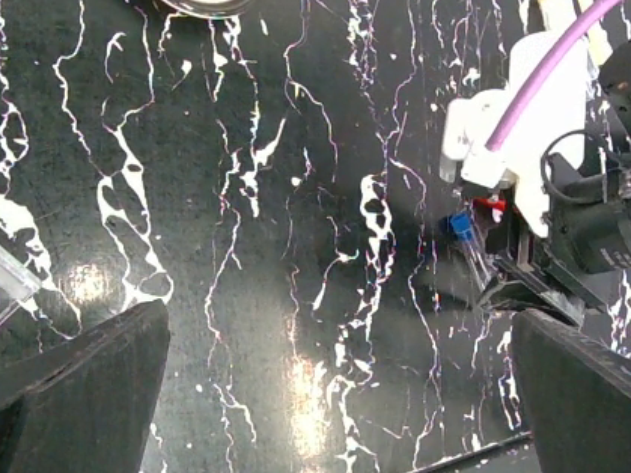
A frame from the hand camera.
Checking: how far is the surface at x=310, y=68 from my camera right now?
about 37.4 centimetres
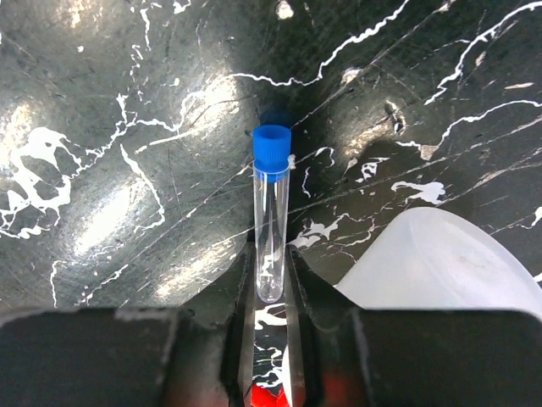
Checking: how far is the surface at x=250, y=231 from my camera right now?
about 14.4 centimetres
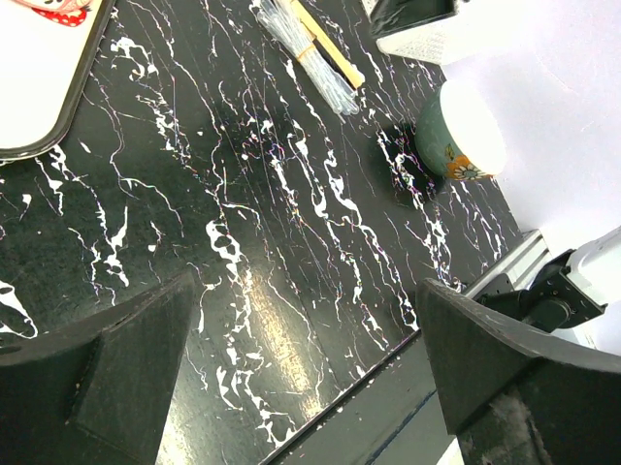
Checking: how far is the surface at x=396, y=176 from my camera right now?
about 52.7 centimetres
